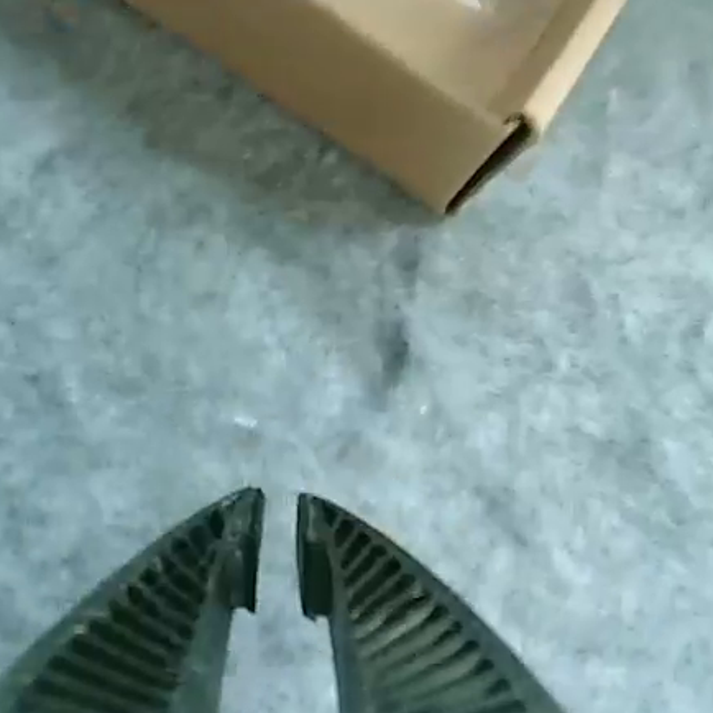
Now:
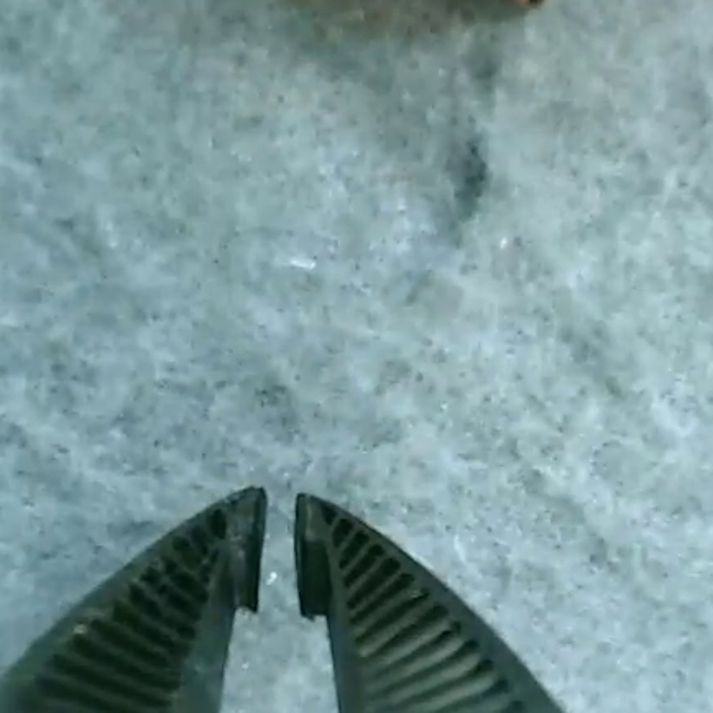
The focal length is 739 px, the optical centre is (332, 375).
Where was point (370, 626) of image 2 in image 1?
on the gripper
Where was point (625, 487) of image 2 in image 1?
[531, 629]
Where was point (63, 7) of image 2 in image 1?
[47, 194]
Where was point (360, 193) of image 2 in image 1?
[299, 360]
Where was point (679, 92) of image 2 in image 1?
[569, 290]
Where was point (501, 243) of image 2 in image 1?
[421, 410]
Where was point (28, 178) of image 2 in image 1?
[1, 338]
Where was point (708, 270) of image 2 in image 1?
[598, 437]
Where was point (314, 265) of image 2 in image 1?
[255, 423]
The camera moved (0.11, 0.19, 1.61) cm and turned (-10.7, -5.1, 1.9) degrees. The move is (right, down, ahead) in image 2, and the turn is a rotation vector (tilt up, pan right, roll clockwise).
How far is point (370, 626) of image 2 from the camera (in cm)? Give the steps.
Match in image 1: it moves with the camera, so can't triangulate
Depth ≈ 9.2 cm
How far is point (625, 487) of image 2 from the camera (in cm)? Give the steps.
Match in image 1: (531, 629)
Lens distortion: small
Corrected for the turn = (531, 629) rotated by (10.7, 5.1, -1.9) degrees = (599, 480)
Parallax in x = 599 - 625 = -26 px
Pixels from centre = 599 - 332 = 267 px
Depth = (focal length * move right - pixels from centre * move ahead) / parallax = (739 * 0.11 - 267 * 1.61) / (-26) = (81.29 - 429.87) / (-26) = -348.58 / (-26) = 13.4 cm
